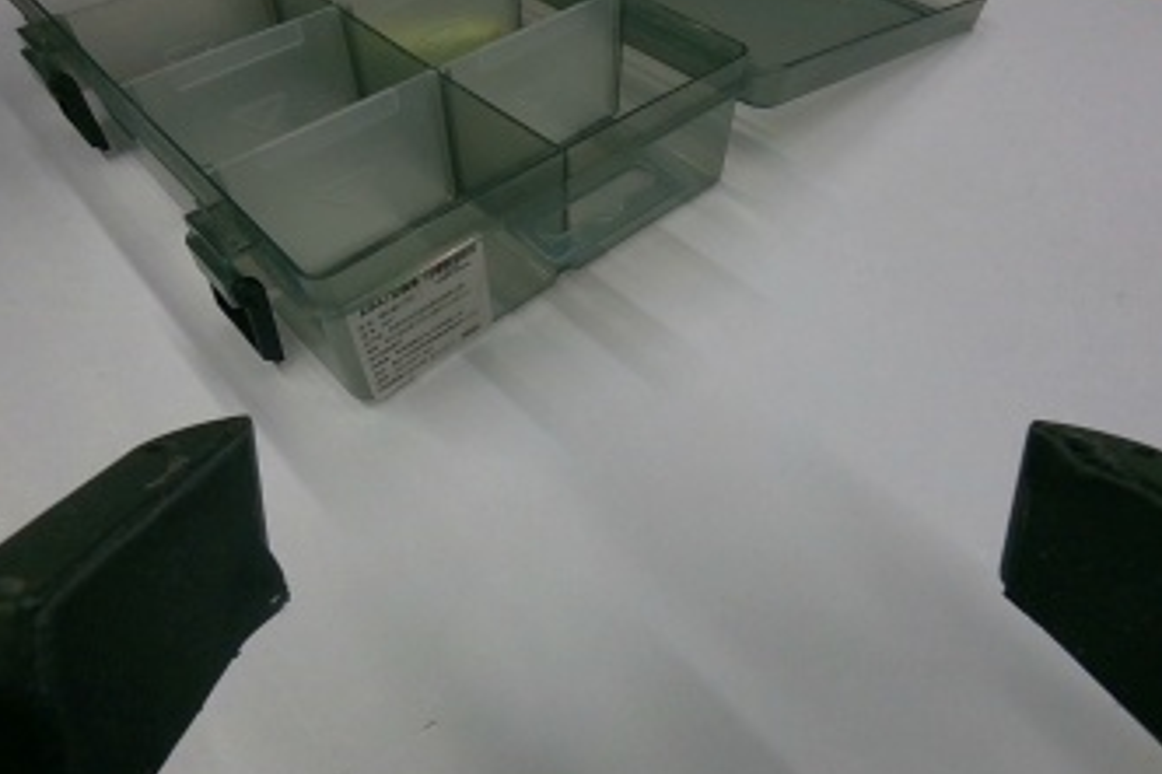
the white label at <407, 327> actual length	1.3 inches
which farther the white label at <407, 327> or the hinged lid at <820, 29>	the hinged lid
